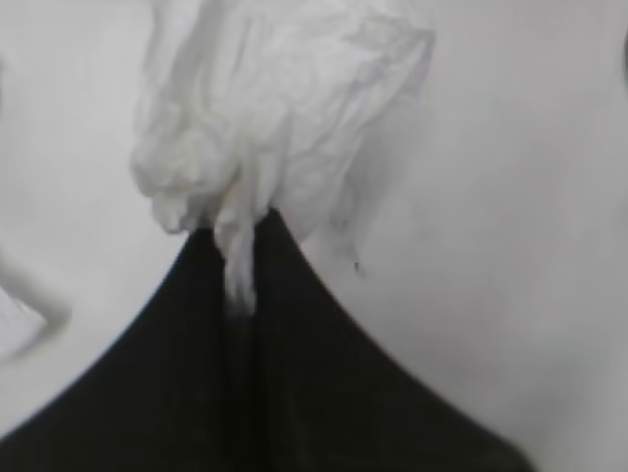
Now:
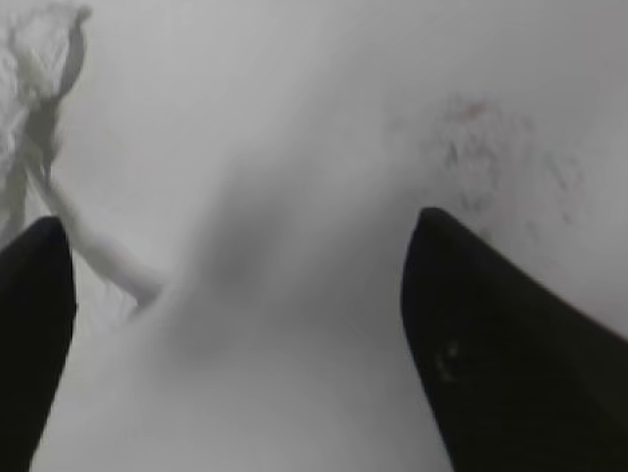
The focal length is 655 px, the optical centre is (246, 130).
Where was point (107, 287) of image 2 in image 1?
[13, 304]
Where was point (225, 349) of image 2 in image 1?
hidden
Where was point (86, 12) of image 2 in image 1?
[3, 65]
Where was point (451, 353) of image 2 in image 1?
on the gripper
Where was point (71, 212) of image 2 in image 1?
out of view
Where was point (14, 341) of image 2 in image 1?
on the gripper
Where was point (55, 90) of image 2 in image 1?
out of view
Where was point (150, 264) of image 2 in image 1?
[58, 287]
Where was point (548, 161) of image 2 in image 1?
[396, 183]
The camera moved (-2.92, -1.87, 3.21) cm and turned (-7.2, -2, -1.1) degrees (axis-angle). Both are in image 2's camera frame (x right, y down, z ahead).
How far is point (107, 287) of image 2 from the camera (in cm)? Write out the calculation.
Match in image 1: (13, 304)
Lens distortion: small
Corrected for the turn = (13, 304) rotated by (7.2, 2, 1.1) degrees = (41, 213)
Parallax in y = 213 - 287 = -74 px
Pixels from centre = 213 - 130 = 83 px
Depth = (focal length * move down - pixels from centre * move ahead) / parallax = (655 * (-1.87) - 83 * 3.21) / (-74) = (-1224.85 - 266.43) / (-74) = -1491.28 / (-74) = 20.2 cm
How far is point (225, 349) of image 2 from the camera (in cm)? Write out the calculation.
Match in image 1: hidden, so can't triangulate
Depth by eye ≈ 21.4 cm
